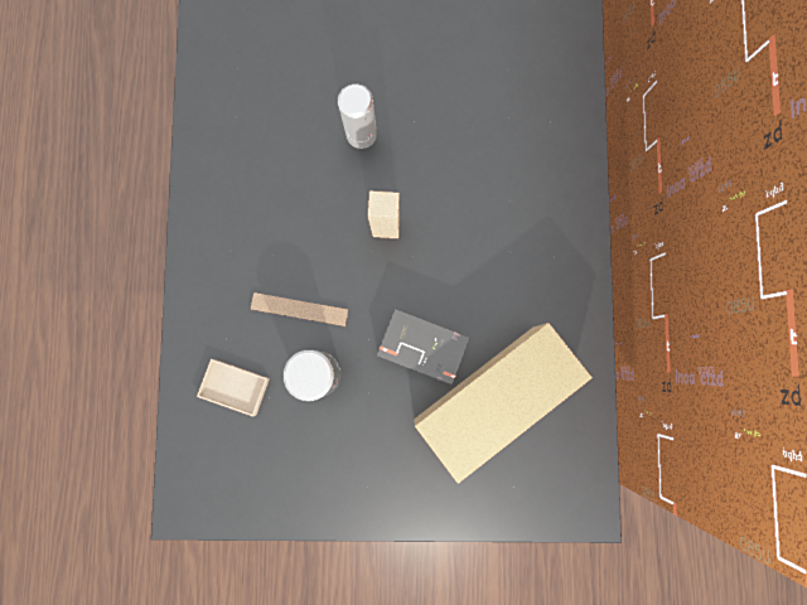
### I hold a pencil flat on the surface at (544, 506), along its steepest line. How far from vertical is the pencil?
90 degrees

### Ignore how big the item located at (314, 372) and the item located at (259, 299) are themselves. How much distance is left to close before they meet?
0.049 m

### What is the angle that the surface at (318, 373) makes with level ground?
0 degrees

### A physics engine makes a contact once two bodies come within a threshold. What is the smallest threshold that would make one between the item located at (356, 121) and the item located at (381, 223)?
0.119 m

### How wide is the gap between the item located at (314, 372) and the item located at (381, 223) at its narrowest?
0.212 m

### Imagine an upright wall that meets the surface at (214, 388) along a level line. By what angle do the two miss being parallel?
90 degrees

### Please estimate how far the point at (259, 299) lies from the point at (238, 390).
0.154 m

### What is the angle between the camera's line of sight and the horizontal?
84 degrees

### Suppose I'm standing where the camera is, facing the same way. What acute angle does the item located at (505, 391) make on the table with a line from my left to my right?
37 degrees

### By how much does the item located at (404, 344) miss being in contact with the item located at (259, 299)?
0.070 m

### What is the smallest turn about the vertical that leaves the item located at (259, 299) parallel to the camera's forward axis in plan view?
79 degrees

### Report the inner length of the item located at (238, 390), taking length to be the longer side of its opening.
0.093 m

